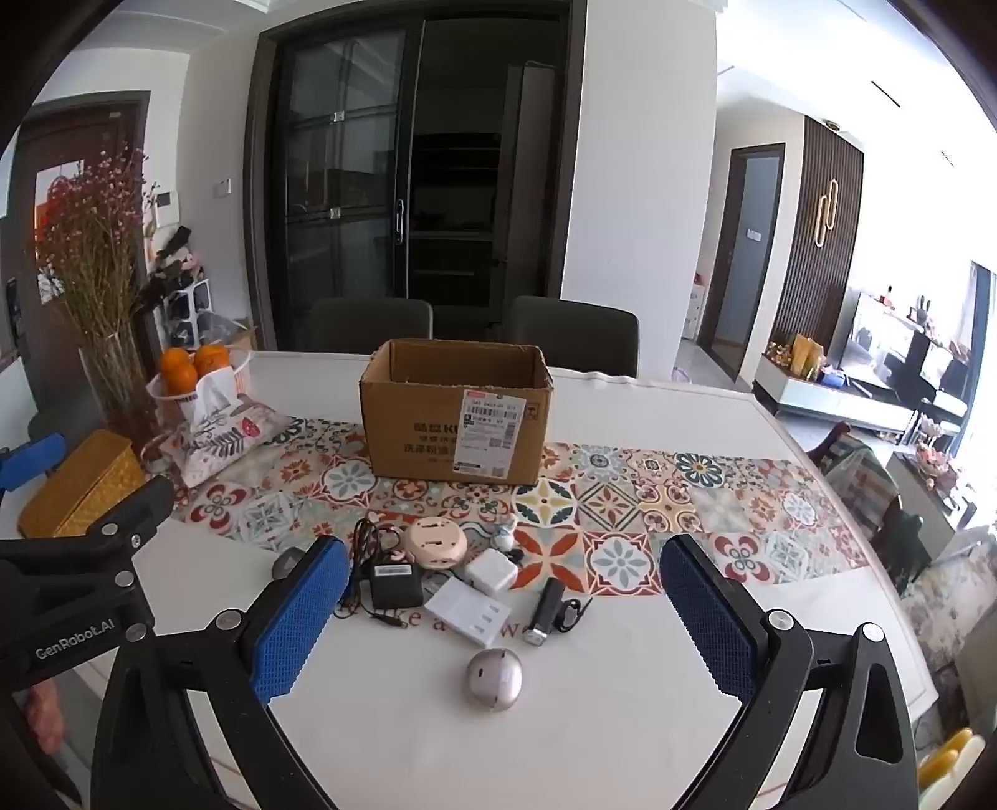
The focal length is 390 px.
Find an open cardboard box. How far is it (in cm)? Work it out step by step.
Pixel: (455, 411)
Edge pixels: (360, 406), (548, 417)
Span in the image = √((548 − 360)² + (417 − 406)²) = 188 px
Actual span ≈ 23.4 cm
Depth = focal length × actual span ÷ span in the image = 390 × 23.4 ÷ 188 = 48.5 cm
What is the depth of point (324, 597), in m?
0.091
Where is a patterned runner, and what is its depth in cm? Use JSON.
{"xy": [624, 493], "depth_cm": 53.8}
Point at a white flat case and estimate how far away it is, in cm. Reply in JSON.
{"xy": [469, 611], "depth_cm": 34.9}
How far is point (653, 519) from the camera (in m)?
0.493
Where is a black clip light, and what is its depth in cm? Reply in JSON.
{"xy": [547, 608], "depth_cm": 34.7}
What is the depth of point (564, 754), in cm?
24.1
